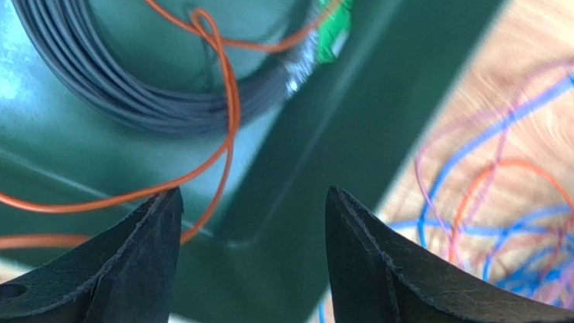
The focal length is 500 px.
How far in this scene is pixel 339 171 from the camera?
189 millimetres

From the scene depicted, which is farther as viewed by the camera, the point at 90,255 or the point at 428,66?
the point at 428,66

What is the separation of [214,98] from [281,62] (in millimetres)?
29

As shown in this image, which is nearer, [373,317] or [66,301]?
[66,301]

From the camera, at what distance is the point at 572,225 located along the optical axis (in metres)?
0.274

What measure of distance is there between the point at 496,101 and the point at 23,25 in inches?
7.79

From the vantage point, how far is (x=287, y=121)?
203 millimetres

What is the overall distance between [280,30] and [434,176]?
0.102 metres

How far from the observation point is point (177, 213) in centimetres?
13.5

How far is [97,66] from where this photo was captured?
0.171m

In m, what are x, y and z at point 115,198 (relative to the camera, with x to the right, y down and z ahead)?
(-0.067, 0.014, 0.191)

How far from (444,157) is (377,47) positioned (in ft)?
0.220

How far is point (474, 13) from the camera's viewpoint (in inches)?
6.35

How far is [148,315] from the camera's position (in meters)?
0.102

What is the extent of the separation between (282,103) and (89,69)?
7.4 cm

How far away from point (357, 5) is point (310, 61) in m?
0.030

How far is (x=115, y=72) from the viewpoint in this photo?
0.568 ft

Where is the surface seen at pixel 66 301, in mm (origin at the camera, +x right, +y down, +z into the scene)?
(-30, 19, 66)

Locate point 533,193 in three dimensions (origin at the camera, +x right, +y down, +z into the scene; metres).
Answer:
(0.123, 0.016, 0.259)

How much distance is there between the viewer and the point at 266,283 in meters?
0.193

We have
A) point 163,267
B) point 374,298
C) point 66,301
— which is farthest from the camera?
point 163,267

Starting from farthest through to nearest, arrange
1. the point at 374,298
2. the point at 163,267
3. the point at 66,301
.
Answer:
the point at 163,267 → the point at 374,298 → the point at 66,301

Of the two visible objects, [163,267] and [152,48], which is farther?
[152,48]
